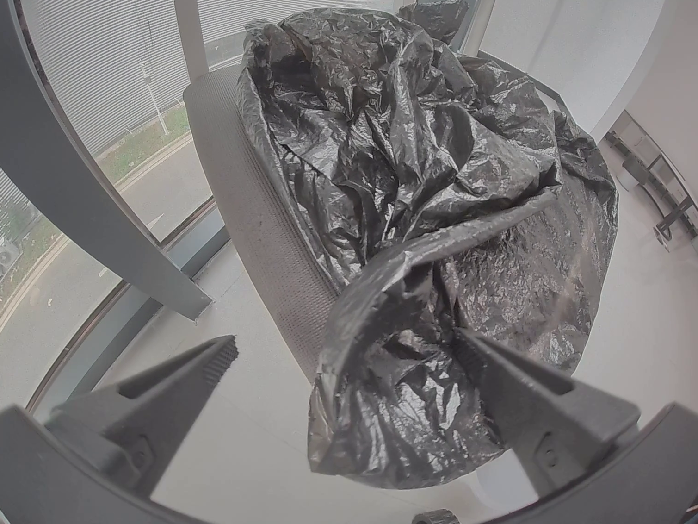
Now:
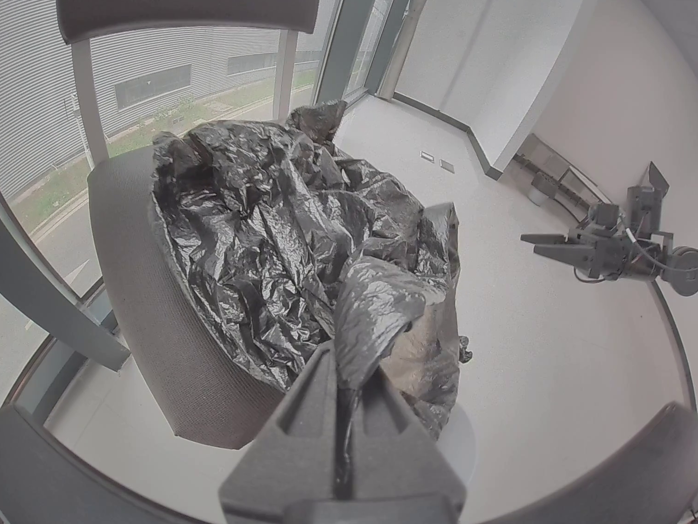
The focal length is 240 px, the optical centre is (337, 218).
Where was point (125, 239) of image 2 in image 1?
[244, 149]
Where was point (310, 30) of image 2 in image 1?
out of view
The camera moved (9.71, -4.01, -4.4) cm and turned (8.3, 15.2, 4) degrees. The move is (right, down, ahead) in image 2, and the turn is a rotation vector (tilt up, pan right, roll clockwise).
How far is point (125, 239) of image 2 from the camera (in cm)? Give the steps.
Same point in image 1: (244, 149)
Lens distortion: too large to triangulate
Estimated depth ≈ 18.3 cm
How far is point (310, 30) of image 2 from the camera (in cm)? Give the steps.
Same point in image 1: out of view, so can't triangulate
Estimated depth ≈ 36.7 cm
